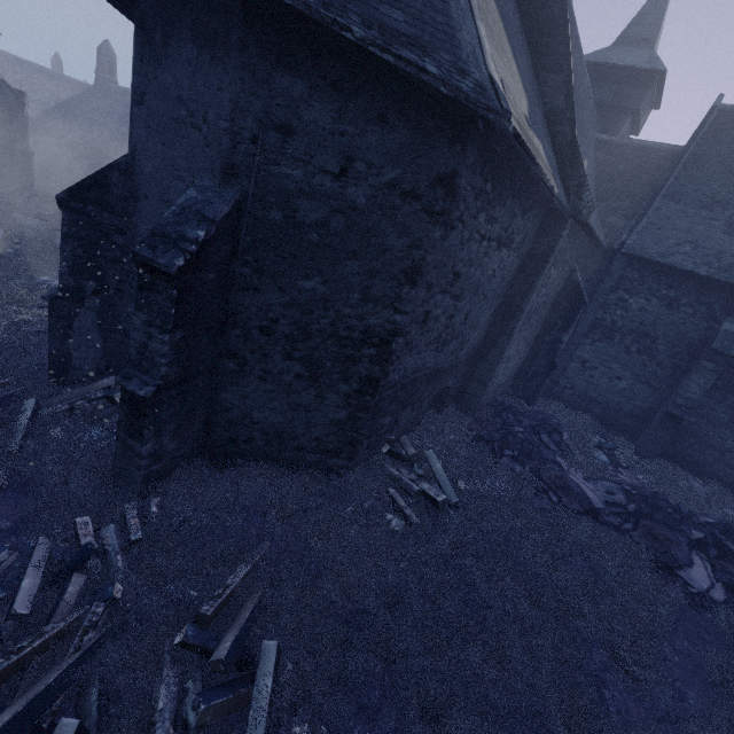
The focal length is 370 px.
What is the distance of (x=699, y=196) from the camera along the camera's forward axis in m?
14.0

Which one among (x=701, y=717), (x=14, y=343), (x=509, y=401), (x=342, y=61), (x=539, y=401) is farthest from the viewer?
(x=539, y=401)

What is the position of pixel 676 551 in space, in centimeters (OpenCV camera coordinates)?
(763, 454, 905)

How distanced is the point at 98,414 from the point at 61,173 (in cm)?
3863

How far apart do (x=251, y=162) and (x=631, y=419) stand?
1671 centimetres

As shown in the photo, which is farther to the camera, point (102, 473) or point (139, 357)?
point (102, 473)

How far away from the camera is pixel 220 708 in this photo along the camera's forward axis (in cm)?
378

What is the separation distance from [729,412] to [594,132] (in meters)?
13.6

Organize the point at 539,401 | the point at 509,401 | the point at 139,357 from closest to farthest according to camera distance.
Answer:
the point at 139,357
the point at 509,401
the point at 539,401

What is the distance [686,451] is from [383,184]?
16024 millimetres

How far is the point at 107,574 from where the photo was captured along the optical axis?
4.74 meters

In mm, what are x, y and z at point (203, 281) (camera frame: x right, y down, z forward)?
(-2350, -1229, 5277)

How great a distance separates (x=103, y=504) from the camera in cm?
571

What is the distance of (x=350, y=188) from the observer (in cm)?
548

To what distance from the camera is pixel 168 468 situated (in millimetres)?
6305

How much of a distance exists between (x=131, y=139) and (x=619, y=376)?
17.5 meters

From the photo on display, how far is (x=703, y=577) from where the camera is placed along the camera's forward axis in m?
8.58

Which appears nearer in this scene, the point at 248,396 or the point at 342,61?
the point at 342,61

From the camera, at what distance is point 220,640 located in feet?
14.5

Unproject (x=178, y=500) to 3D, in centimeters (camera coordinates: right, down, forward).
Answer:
(-308, 218, 600)

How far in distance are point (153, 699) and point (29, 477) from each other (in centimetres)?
387

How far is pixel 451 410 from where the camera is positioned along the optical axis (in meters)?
12.3

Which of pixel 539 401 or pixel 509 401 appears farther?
pixel 539 401
